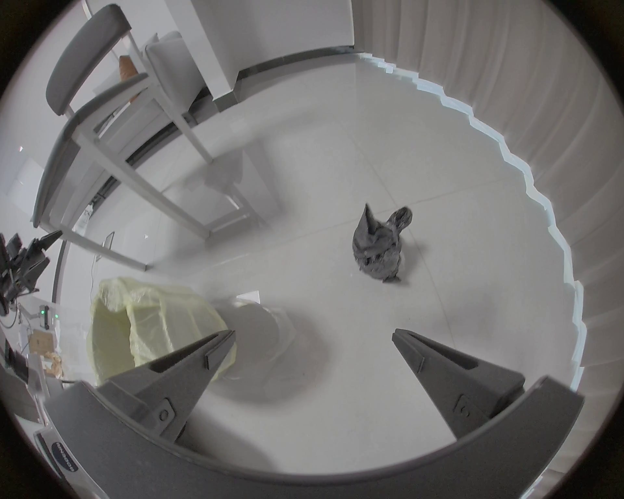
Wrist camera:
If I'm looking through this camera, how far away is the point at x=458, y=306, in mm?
285 mm
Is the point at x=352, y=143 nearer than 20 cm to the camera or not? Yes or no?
No
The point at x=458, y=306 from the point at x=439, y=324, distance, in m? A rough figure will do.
0.06 m
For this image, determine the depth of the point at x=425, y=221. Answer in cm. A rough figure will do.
36 cm
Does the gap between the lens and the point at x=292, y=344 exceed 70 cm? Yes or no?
No
